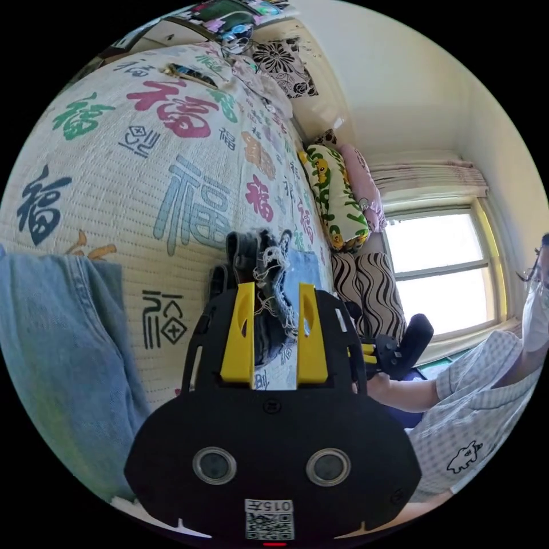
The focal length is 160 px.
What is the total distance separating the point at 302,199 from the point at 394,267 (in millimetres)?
1456

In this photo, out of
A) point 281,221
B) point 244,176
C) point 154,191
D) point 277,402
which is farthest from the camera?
point 281,221

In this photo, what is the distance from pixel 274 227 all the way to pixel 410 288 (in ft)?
5.868

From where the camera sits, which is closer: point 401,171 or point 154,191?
point 154,191

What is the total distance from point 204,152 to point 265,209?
8.35 inches

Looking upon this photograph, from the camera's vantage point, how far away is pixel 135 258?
133 millimetres

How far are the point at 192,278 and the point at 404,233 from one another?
2.147m

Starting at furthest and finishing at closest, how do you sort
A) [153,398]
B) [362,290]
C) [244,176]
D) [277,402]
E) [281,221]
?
1. [362,290]
2. [281,221]
3. [244,176]
4. [153,398]
5. [277,402]

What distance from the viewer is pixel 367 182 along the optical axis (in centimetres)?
104.1

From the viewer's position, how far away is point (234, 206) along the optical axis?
11.88 inches

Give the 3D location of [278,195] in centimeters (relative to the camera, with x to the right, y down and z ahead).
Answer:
(0.7, -28.8, 50.5)

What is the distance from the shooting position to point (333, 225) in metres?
1.123

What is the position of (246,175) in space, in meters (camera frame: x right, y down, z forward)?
(-0.075, -0.261, 0.349)

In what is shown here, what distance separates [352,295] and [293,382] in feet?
3.339

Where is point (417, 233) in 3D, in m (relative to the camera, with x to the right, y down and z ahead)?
(1.659, -0.554, 1.417)

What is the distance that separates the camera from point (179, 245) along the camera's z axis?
18.7cm

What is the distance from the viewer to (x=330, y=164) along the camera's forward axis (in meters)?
1.013

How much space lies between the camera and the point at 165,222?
170 mm

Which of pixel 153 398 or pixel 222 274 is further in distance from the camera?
pixel 222 274

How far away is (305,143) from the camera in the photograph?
1256 mm

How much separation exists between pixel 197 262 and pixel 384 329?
1.362m

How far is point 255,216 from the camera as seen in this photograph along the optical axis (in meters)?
0.359
